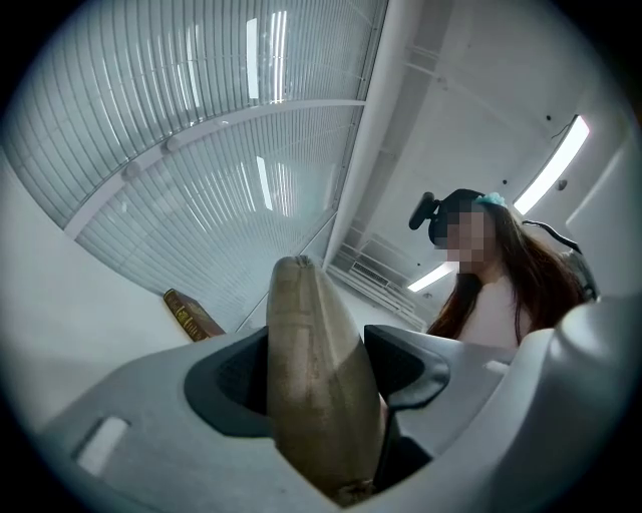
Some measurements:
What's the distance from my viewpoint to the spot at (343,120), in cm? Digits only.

79.4

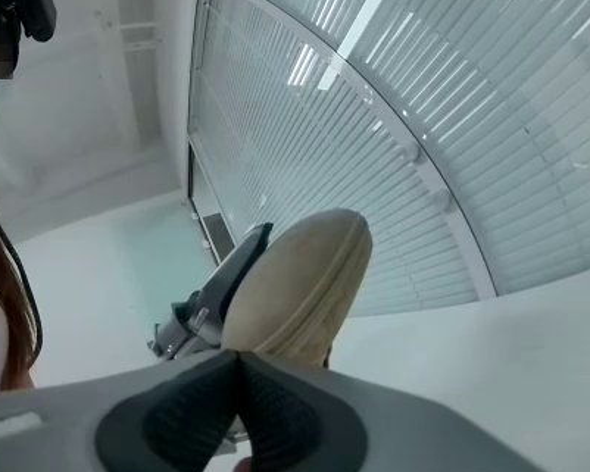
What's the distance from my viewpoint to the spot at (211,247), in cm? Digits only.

217.0

